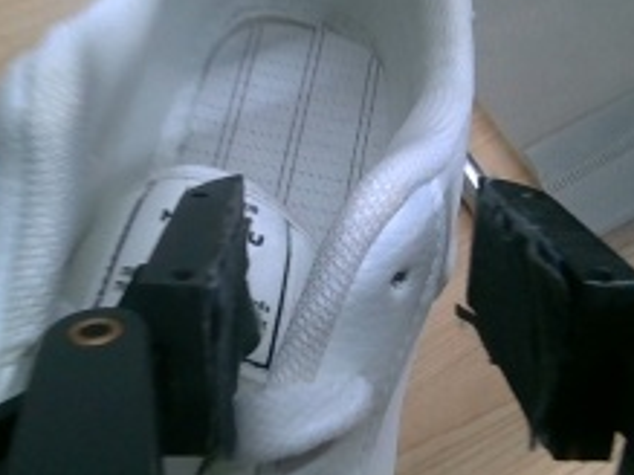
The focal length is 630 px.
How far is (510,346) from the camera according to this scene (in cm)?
9.4

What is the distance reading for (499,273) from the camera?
0.098 m

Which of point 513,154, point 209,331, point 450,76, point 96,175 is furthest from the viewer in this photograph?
point 513,154

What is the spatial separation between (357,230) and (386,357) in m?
0.022

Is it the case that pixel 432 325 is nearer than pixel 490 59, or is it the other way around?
pixel 432 325

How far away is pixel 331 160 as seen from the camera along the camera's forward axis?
0.172 metres

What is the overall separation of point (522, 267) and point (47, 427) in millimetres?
65

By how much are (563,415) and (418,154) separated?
1.83 inches

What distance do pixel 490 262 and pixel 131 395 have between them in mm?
61

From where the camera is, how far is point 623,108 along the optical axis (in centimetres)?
22.8

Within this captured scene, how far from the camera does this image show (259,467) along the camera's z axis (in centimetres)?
9.8

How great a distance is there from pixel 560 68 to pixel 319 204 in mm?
120

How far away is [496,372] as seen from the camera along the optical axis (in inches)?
7.36

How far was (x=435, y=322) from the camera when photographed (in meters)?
0.189

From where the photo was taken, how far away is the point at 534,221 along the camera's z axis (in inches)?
3.63

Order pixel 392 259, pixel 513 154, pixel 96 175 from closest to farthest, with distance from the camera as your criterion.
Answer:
pixel 392 259 → pixel 96 175 → pixel 513 154

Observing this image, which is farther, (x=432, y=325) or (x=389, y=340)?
(x=432, y=325)

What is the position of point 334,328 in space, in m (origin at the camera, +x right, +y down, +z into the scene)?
(0.003, 0.014, 0.099)

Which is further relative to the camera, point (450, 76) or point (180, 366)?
point (450, 76)

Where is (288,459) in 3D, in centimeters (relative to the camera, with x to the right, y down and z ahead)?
(-0.5, 3.4, 9.8)

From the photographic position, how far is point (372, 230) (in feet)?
0.326

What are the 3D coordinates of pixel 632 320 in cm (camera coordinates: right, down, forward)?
(3.8, 1.0, 7.7)
